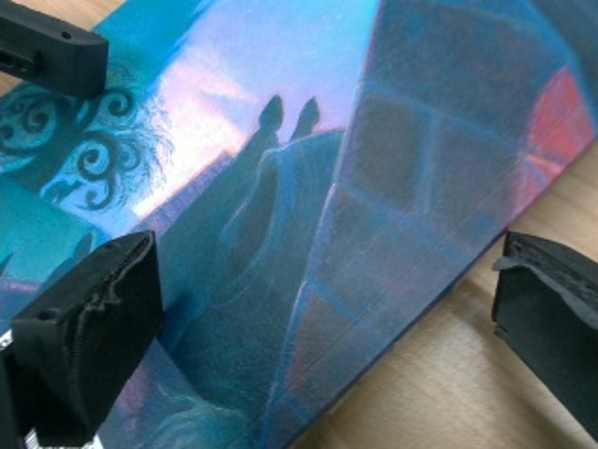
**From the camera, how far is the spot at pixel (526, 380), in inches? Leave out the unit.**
4.2

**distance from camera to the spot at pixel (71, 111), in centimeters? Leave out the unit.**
16.2

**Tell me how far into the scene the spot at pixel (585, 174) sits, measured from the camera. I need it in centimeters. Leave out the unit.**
12.6

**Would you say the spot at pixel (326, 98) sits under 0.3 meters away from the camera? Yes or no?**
yes

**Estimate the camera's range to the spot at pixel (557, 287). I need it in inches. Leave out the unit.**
2.8

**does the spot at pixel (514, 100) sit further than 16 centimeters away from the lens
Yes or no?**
no

